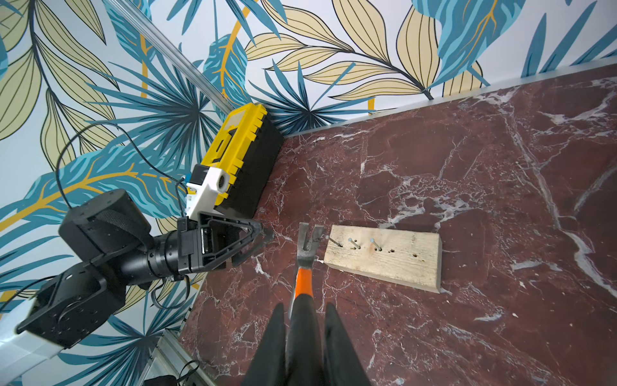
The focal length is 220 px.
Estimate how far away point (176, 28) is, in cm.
64.5
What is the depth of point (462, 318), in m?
0.318
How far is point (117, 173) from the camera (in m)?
0.610
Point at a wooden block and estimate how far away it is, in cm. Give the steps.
Position in the image: (410, 266)
Endpoints: (332, 238), (440, 264)
Size in pixels = √((440 - 332)² + (264 - 238)²) = 111 px
Actual size ≈ 19.4 cm
Distance from the camera = focal length · actual size / size in pixels = 220 · 19.4 / 111 = 38.5 cm
